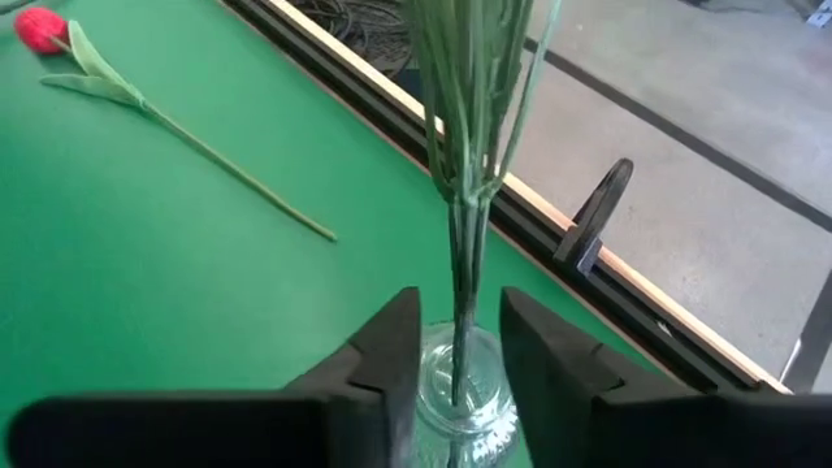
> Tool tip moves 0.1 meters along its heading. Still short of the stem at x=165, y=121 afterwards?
Yes.
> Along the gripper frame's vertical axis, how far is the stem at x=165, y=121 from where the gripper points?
Up 0.028 meters.
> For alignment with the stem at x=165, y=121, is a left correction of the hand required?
Yes.
